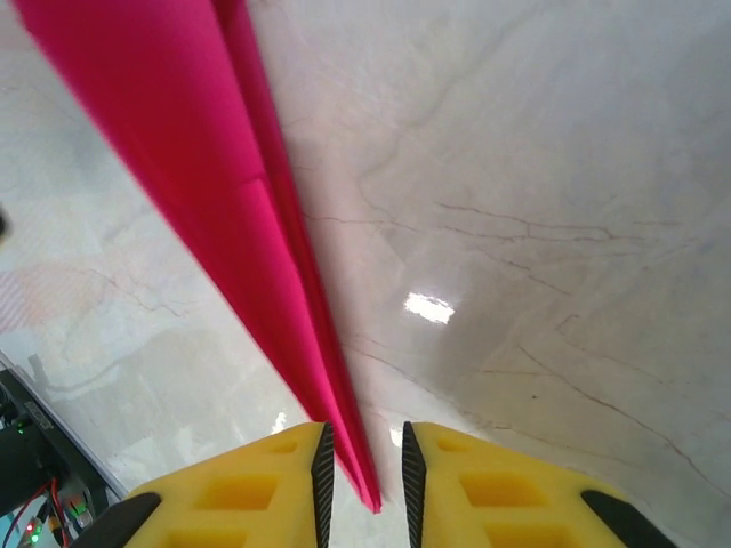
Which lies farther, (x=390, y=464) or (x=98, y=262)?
(x=98, y=262)

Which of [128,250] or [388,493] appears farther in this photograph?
[128,250]

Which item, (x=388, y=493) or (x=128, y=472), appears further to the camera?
(x=128, y=472)

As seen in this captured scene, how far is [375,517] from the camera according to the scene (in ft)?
0.424

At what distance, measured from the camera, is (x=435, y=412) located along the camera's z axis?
0.104 meters

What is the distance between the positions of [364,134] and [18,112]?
0.215 metres

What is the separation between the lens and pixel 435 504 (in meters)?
0.062

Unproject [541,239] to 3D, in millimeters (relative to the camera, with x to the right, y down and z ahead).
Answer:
(32, -6, 78)

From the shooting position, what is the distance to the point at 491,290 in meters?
0.087

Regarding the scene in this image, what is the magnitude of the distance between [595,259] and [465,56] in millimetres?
41

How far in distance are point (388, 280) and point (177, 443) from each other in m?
0.158

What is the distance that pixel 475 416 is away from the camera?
0.097m

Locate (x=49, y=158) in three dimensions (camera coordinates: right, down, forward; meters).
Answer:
(-0.147, -0.056, 0.210)

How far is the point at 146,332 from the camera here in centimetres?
19.4

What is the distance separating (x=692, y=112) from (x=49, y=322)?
13.22 inches

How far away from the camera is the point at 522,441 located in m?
0.092

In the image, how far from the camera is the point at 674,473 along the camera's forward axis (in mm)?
75

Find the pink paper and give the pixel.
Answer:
(218, 194)
